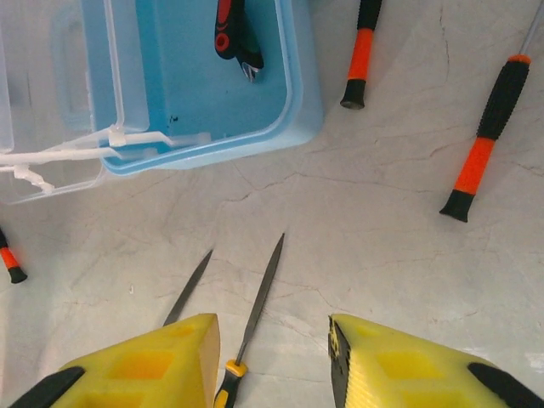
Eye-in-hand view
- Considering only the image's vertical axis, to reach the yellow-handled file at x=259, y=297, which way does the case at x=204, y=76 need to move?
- Down.
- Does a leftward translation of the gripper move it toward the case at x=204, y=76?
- Yes.
